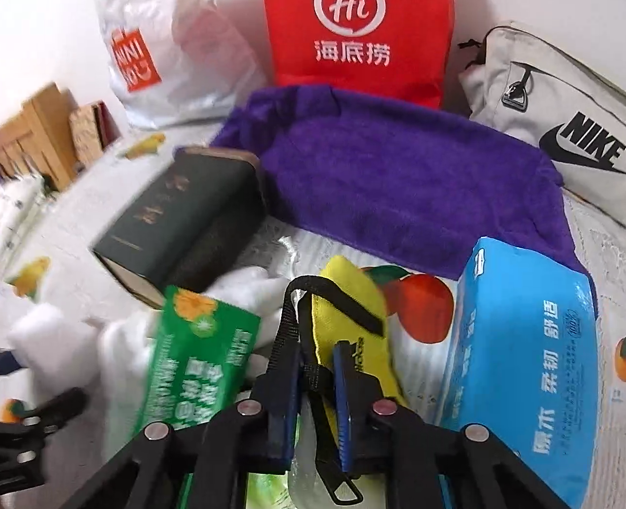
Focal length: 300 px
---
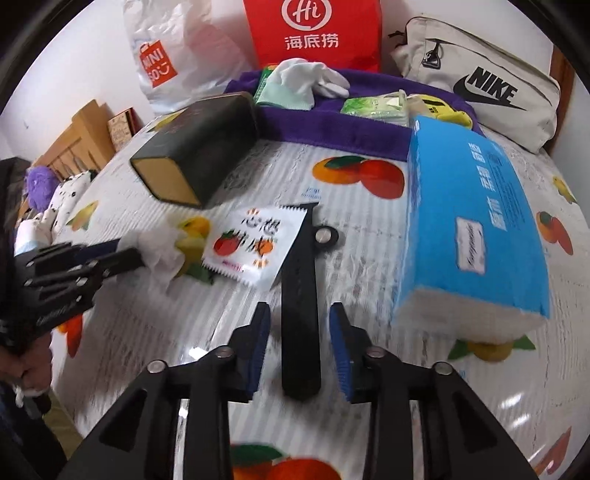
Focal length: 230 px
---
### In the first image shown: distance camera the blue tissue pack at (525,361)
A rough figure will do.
Somewhere near 105mm.

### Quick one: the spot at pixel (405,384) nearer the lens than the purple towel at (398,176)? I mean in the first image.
Yes.

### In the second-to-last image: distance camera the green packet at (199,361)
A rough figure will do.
135mm, roughly.

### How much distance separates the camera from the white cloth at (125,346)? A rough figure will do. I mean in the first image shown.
142mm from the camera.

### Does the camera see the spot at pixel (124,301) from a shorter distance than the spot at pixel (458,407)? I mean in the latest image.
No.

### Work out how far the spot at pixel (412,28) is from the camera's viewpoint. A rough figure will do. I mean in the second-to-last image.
The depth is 253mm.

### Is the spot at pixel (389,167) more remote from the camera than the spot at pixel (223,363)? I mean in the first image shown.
Yes.

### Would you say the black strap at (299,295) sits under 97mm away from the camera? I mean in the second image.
No.

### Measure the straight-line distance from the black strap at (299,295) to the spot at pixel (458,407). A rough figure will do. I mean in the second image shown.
~102mm

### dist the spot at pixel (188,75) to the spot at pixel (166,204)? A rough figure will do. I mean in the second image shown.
I'd say 289mm.

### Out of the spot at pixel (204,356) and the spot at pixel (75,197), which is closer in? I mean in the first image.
The closer one is the spot at pixel (204,356).

